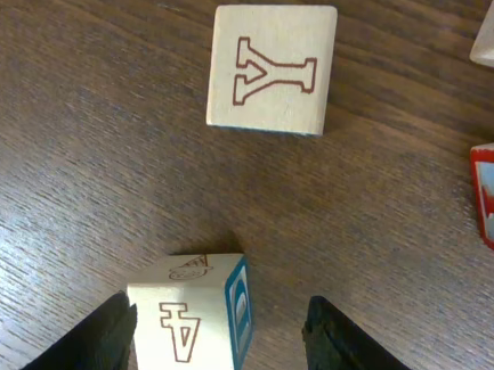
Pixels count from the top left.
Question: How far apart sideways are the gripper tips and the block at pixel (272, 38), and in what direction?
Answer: Right 14 mm.

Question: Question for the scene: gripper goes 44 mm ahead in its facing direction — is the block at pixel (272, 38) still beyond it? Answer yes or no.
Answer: No.

